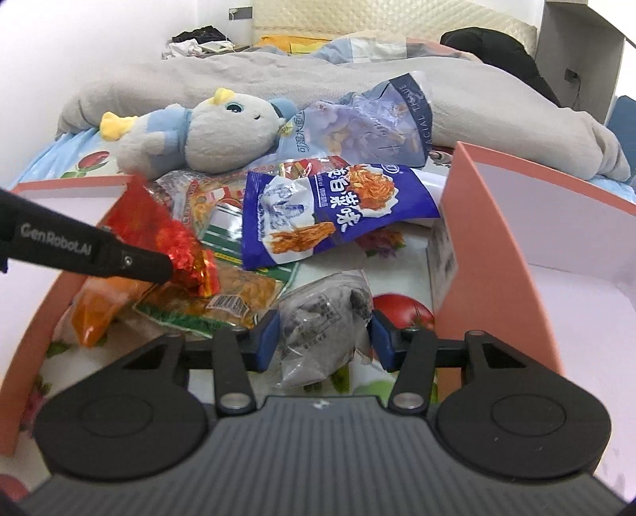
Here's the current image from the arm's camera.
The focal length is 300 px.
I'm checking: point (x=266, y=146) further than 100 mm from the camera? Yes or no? yes
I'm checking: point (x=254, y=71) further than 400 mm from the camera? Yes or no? yes
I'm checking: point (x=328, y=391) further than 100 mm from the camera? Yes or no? yes
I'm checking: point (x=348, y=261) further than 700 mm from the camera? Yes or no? no
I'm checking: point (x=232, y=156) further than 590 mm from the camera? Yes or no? no
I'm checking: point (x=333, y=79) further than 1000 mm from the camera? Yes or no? no
